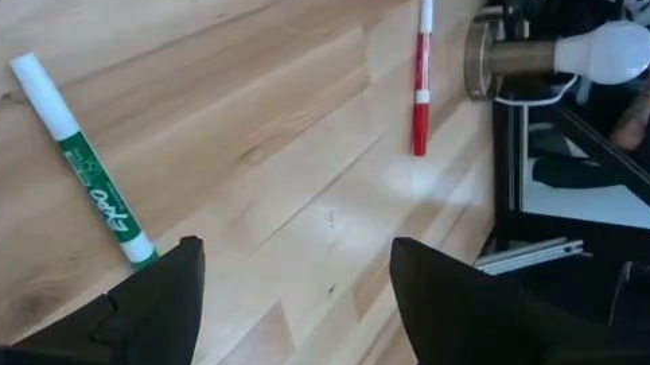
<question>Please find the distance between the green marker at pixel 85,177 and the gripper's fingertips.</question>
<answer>9.7cm</answer>
